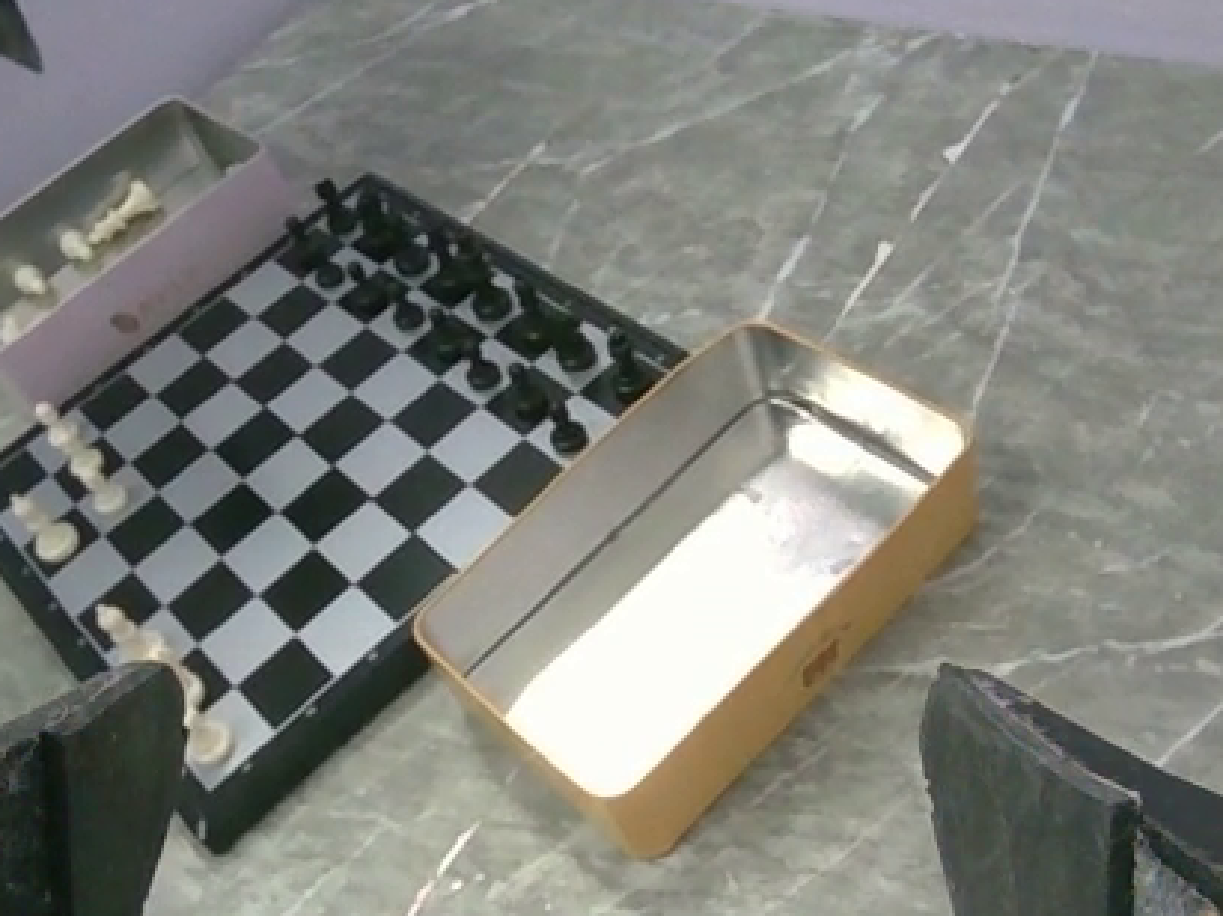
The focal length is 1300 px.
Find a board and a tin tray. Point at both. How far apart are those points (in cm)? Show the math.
Board: at (325, 471), depth ~ 58.0 cm
Tin tray: at (727, 545), depth ~ 51.3 cm
Offset across the image ~ 17.7 cm
Depth offset = 58.0 - 51.3 = 6.7 cm
Distance = sqrt(offset across the image**2 + depth offset**2) = sqrt(17.7**2 + 6.7**2) = 18.9 cm
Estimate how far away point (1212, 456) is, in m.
0.483
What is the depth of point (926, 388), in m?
0.540
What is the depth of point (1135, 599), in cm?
45.6
